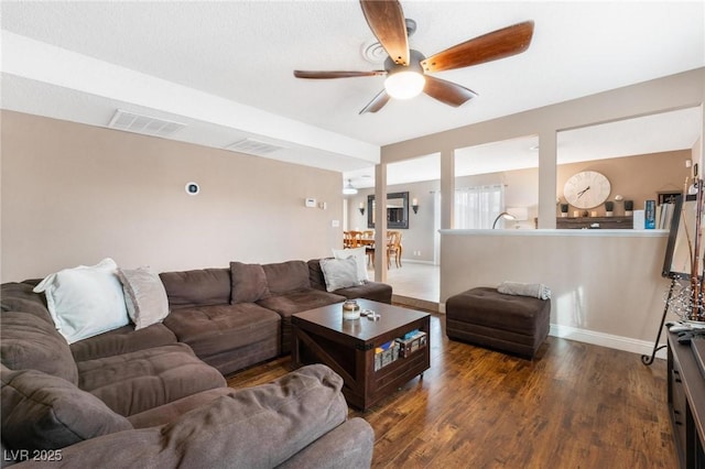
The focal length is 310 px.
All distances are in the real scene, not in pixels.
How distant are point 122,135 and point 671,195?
825 centimetres

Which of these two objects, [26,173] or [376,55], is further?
[26,173]

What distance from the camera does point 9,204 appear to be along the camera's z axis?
2.71 m

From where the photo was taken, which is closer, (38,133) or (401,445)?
(401,445)

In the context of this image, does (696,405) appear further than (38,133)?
No

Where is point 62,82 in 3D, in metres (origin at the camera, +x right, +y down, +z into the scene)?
(-2.14, -1.13, 2.27)

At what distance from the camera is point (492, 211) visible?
727 centimetres

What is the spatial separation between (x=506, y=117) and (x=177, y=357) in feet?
12.7

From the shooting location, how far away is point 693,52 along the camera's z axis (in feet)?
7.53

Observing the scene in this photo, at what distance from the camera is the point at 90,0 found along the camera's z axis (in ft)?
5.89

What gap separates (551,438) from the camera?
5.54 feet

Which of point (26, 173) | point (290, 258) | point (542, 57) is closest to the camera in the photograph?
point (542, 57)

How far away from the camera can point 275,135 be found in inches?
140

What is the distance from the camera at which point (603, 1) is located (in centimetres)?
180

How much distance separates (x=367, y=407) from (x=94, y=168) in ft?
11.4

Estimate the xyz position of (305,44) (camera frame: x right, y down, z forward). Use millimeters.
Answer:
(-339, -1376, 2223)

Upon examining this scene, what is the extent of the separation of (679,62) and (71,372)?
14.3 ft

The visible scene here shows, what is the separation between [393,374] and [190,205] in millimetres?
3167

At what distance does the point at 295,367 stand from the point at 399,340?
84 cm

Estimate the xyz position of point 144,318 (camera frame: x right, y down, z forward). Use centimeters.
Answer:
(-148, 60, 219)

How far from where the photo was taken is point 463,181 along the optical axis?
7.87 meters

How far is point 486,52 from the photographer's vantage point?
6.03ft

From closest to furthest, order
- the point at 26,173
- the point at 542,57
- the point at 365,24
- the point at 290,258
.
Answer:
the point at 365,24 → the point at 542,57 → the point at 26,173 → the point at 290,258
